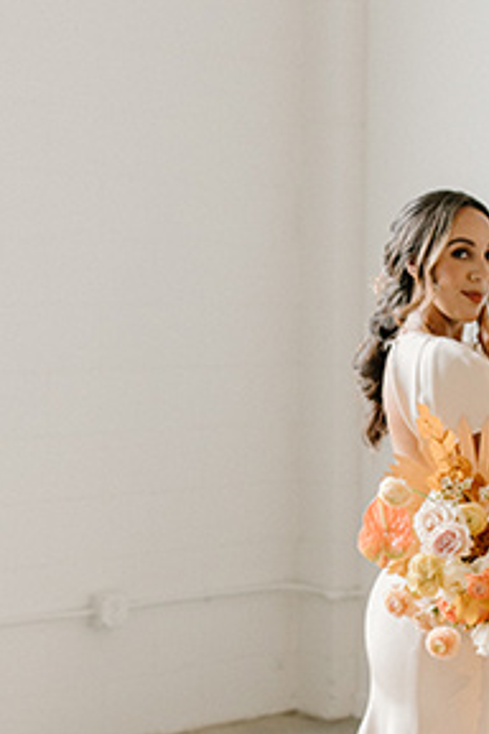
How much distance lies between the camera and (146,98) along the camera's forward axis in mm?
6049

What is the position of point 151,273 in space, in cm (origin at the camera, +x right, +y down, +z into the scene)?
(-33, -33, 608)

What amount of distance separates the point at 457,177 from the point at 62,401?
1605mm

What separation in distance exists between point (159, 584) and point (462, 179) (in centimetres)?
182

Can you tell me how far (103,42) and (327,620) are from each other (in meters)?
2.29

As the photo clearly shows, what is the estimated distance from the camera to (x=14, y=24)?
569 centimetres

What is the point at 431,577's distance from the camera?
3.00m

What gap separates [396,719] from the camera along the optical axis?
3126mm

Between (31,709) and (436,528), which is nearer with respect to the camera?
(436,528)

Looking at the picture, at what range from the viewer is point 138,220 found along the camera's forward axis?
19.8 feet

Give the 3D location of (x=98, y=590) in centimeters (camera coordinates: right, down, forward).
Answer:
(-52, 79, 597)

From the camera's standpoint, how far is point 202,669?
629 centimetres

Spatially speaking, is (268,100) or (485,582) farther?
(268,100)

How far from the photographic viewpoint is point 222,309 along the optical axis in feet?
20.7

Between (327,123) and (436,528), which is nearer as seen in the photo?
(436,528)

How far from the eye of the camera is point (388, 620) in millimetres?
3189

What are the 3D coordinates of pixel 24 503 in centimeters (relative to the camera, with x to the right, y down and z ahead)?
(-75, 46, 576)

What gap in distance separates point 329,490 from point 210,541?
0.50 m

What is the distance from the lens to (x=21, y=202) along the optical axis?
572 centimetres

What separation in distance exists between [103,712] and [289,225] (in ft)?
6.45

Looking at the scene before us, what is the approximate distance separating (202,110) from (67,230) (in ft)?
2.46
